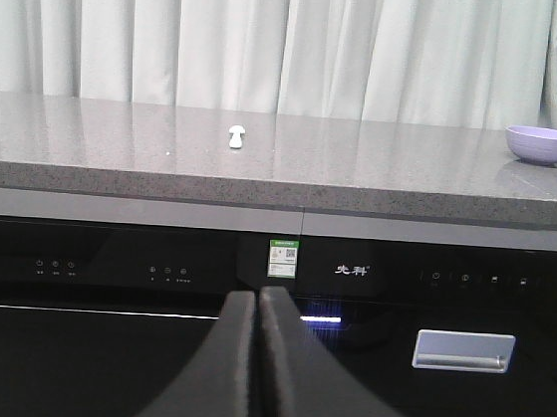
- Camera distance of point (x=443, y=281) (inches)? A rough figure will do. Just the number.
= 31
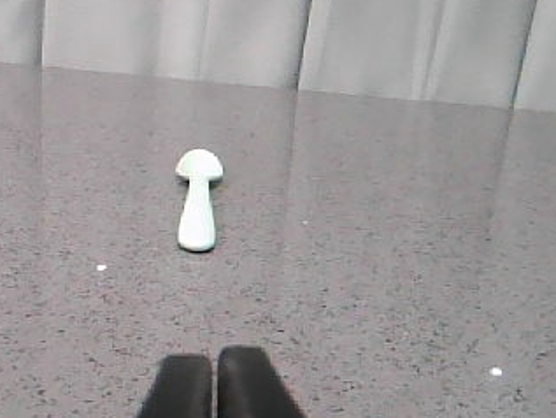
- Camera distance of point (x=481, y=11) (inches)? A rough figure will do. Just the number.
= 36
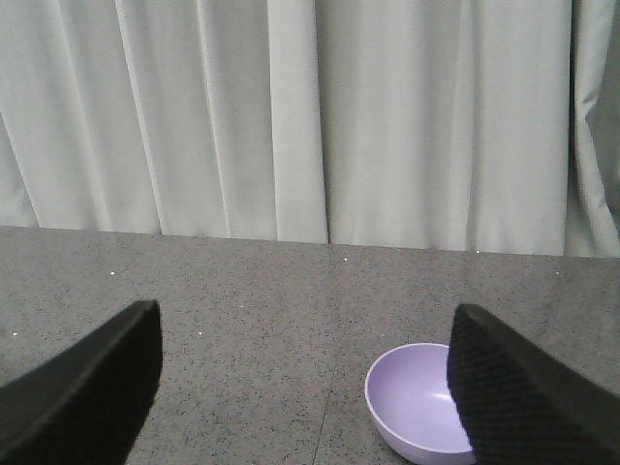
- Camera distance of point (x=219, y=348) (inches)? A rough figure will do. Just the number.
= 25
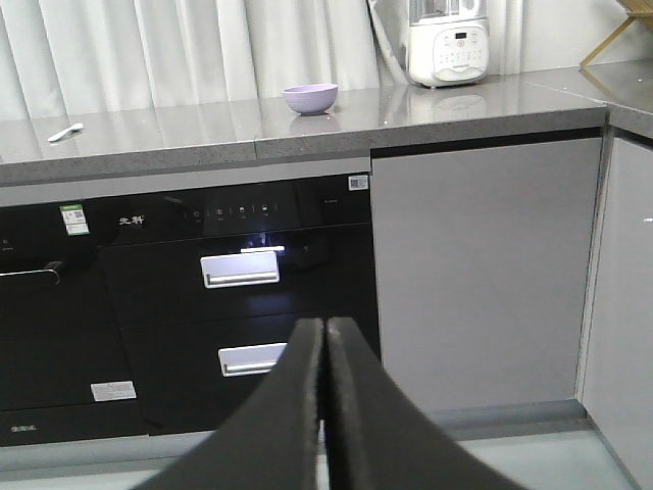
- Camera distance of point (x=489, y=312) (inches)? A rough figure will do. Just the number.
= 46
